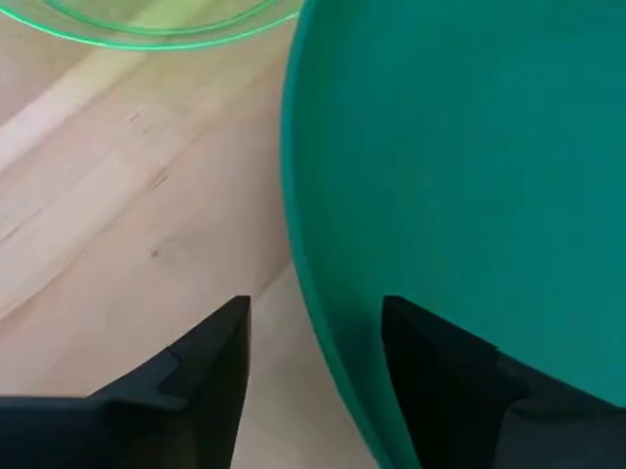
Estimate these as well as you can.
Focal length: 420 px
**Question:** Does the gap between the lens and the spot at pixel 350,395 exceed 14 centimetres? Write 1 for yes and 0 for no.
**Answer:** 0

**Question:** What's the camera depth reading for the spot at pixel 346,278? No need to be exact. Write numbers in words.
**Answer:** twelve centimetres

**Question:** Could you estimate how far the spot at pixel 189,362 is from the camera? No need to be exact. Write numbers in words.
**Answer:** seven centimetres

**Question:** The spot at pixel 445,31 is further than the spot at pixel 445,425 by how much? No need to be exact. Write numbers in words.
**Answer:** seven centimetres

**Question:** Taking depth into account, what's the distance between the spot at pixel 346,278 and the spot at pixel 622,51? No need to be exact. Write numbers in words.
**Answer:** thirteen centimetres

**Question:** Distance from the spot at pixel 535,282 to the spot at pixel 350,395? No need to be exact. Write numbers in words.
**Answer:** eight centimetres

